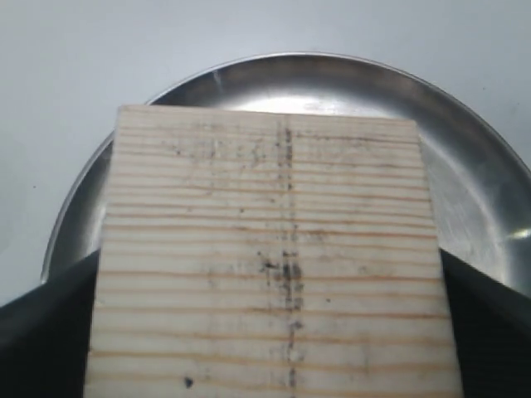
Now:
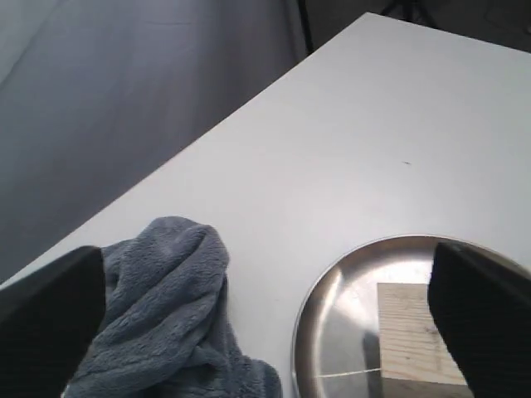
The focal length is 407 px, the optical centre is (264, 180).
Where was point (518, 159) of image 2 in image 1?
out of view
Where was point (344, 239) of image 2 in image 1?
[166, 70]
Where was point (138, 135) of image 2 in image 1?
out of view
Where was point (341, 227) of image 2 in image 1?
[161, 51]
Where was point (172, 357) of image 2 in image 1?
out of view
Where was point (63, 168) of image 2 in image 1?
out of view
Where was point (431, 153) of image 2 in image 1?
out of view
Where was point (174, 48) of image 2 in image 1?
out of view
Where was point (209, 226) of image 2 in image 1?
out of view
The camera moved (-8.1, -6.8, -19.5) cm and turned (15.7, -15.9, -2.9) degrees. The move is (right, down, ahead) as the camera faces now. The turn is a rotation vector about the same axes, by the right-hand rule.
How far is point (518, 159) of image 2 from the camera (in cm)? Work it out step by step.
Same point in image 1: out of view, so can't triangulate
Estimated depth ≈ 51.5 cm
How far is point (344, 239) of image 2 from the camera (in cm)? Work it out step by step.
Same point in image 1: (166, 70)
Lens distortion: small
Without the rotation = (166, 70) rotated by (-15.7, 15.9, 2.9) degrees = (285, 184)
Shift in x = 285 - 344 = -59 px
Pixels from centre = 285 - 264 = 21 px
Depth = (focal length · move right - pixels from centre · move ahead) / shift = (407 · (-8.1) - 21 · (-19.5)) / (-59) = (-3296.7 - (-409.5)) / (-59) = -2887.2 / (-59) = 48.9 cm
